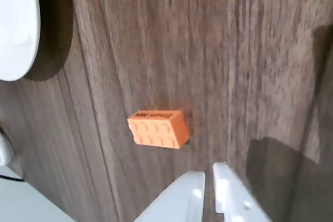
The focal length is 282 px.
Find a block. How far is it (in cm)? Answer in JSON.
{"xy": [158, 128], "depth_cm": 15.6}
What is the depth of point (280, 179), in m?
0.133
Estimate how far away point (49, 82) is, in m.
0.241
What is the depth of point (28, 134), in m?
0.318
